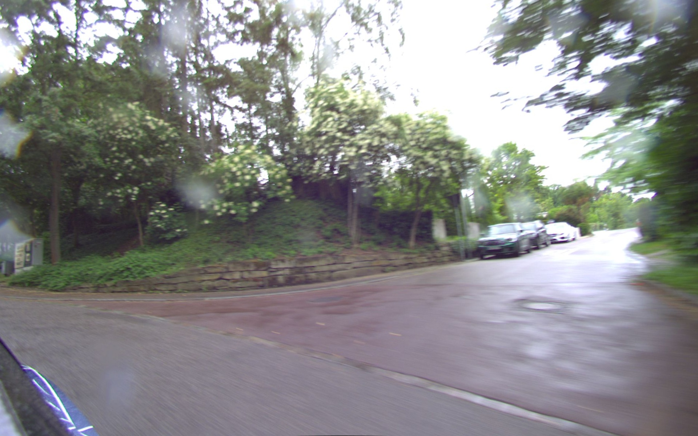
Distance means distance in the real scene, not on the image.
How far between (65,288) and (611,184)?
1957 cm

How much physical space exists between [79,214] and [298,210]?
448 inches

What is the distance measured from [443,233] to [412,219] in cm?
395

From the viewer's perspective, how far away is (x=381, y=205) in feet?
54.9

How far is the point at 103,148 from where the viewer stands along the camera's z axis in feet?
42.9

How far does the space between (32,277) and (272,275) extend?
804 cm

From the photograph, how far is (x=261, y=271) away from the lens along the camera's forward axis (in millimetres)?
11085

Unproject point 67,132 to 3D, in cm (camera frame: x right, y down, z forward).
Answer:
(-796, -237, 1046)

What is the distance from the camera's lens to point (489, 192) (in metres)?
24.2

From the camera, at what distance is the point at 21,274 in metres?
13.4

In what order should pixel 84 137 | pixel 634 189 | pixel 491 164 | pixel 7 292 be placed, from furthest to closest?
1. pixel 491 164
2. pixel 634 189
3. pixel 7 292
4. pixel 84 137

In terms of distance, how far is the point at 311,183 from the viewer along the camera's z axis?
15.7 metres

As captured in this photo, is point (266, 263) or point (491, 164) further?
point (491, 164)

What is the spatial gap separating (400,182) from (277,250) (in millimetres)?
6548

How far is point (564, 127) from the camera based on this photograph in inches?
308

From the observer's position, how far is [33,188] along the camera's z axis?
1187 centimetres

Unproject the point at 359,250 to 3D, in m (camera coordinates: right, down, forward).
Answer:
(0.60, 1.21, 13.34)

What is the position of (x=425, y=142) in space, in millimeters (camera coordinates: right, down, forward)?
(3238, -2867, 14426)

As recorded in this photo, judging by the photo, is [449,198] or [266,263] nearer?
[266,263]

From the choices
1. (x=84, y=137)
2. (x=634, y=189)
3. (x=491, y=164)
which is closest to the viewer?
(x=84, y=137)

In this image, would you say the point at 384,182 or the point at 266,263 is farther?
the point at 384,182

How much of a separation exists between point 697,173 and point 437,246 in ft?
30.5

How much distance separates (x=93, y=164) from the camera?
11944 mm
